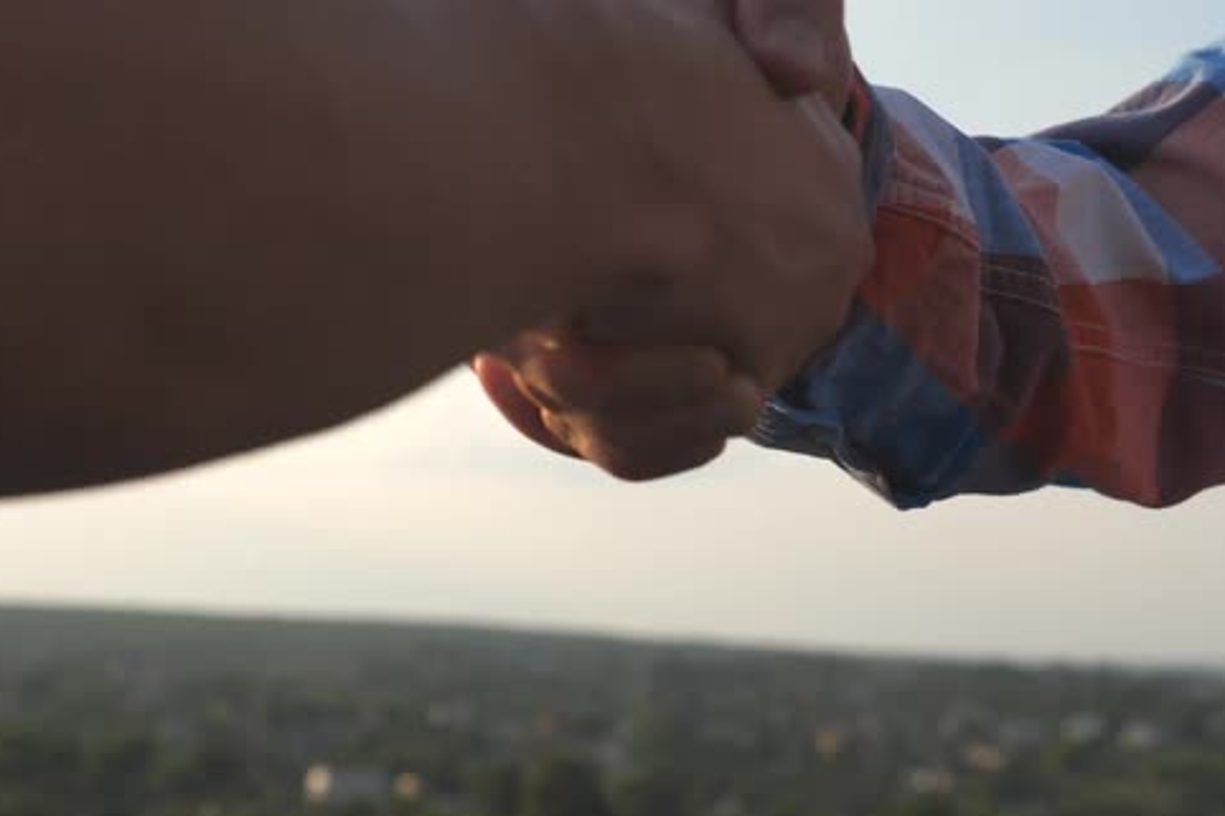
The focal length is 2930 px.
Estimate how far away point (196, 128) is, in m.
0.489
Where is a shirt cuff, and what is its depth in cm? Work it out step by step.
Pixel: (875, 377)
Endpoints: (855, 77), (880, 494)
Span in pixels = √((880 - 855)² + (494 - 77)²) = 418 px
True span ≈ 10.5 cm
Distance from the camera = focal length × true span / span in pixels = 2930 × 10.5 / 418 = 73.6 cm
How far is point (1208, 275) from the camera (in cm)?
81.3
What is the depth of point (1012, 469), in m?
0.786
